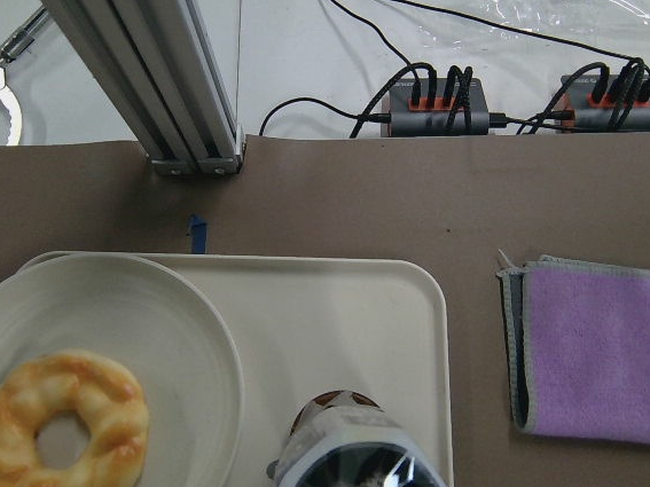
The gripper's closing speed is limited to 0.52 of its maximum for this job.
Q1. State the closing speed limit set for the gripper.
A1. 0.52 of its maximum

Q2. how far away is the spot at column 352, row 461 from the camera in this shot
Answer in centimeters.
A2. 20.7 cm

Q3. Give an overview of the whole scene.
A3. A brown-covered work surface holds a pale tray with a round plate and a ring-shaped baked item, with a folded purple cloth off to the right. Behind it, a metal post stands near dark hubs with black cables plugged into them on a white surface. Part of a gripper or similar device shows at the bottom edge.

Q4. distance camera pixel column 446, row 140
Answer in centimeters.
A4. 41.7 cm

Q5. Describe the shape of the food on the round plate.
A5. It is a ring with a hole in the middle, like a bagel or donut.

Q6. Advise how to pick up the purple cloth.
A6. Pinch it gently through all its folded layers and lift it slowly so it stays folded.

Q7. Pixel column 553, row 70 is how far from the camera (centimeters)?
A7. 55.6 cm

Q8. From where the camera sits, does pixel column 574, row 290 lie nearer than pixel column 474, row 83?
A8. Yes

